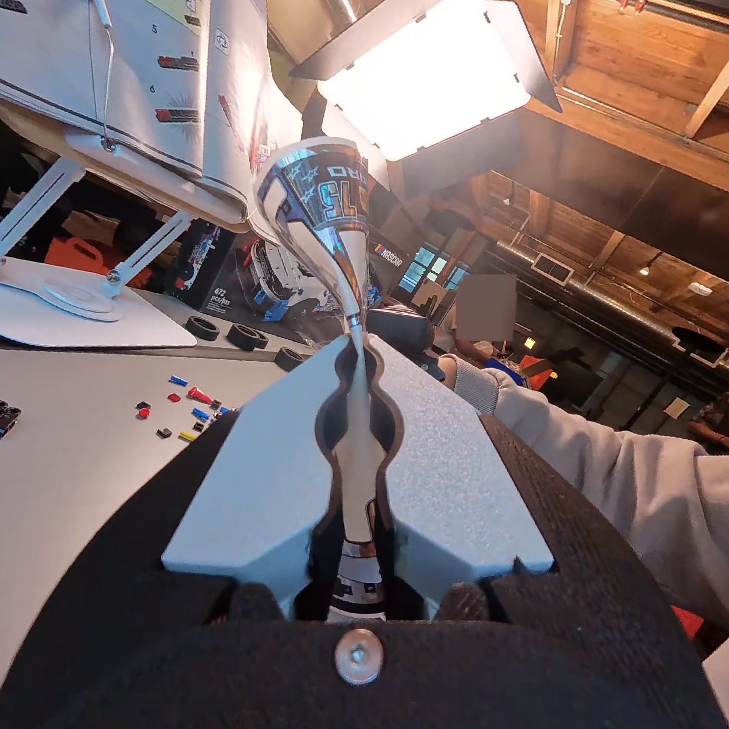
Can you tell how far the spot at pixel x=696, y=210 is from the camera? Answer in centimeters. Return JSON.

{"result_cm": 347.8}

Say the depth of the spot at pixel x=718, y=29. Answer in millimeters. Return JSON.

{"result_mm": 2301}

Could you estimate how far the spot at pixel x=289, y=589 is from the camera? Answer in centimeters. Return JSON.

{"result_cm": 7.0}

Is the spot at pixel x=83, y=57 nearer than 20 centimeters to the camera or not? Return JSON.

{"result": false}

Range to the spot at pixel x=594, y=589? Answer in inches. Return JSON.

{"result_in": 2.4}

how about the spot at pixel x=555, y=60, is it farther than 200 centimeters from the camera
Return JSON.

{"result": true}

